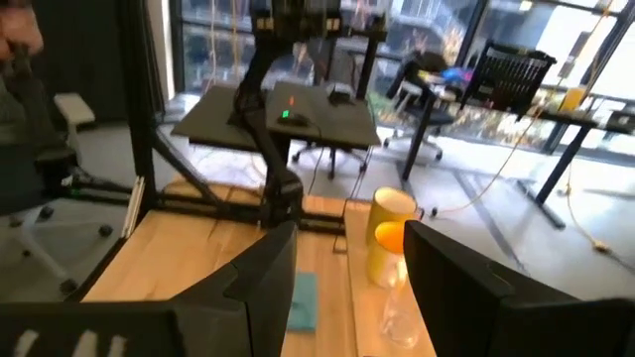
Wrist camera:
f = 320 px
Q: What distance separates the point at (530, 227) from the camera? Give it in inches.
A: Looking through the camera, the point at (530, 227) is about 113.0 in away.
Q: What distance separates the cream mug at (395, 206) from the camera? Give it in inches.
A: Looking through the camera, the cream mug at (395, 206) is about 26.0 in away.
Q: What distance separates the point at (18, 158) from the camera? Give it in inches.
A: Looking through the camera, the point at (18, 158) is about 51.6 in away.
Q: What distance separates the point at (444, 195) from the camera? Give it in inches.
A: Looking through the camera, the point at (444, 195) is about 122.5 in away.
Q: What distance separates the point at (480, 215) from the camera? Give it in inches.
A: Looking through the camera, the point at (480, 215) is about 114.3 in away.
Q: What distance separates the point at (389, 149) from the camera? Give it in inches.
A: Looking through the camera, the point at (389, 149) is about 147.3 in away.
